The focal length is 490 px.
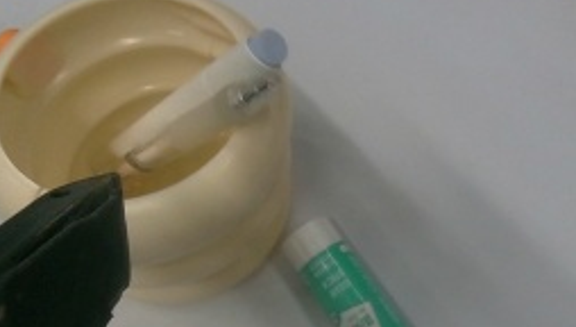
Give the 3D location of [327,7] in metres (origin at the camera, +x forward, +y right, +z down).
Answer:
(0.298, 0.024, -0.094)

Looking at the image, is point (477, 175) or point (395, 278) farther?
point (477, 175)

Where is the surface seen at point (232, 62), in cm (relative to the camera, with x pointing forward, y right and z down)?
(14.0, -1.5, -2.8)

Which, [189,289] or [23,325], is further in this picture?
[189,289]

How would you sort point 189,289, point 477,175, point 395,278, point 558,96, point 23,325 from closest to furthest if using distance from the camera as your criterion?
point 23,325, point 189,289, point 395,278, point 477,175, point 558,96

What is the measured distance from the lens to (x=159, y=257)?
5.89 inches

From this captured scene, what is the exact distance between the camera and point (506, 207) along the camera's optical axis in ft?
0.791

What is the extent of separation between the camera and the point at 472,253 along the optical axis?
0.231 metres

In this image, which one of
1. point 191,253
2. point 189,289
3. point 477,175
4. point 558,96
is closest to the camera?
point 191,253

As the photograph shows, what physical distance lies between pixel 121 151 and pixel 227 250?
0.228 feet

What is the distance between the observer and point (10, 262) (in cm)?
6.3

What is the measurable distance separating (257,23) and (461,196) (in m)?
0.152

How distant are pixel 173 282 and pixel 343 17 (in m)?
0.189

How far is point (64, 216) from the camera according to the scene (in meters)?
0.074

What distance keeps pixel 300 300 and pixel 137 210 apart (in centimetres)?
10.8

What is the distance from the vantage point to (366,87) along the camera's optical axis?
0.895 feet

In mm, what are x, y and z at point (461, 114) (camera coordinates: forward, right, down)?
(265, 95, -27)

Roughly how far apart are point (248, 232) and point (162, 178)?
44 mm

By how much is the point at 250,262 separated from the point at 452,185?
0.363 feet

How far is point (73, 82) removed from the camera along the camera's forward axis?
0.652ft

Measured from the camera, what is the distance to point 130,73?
0.215 m

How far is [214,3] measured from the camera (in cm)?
17.2

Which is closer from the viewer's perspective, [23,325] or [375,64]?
[23,325]
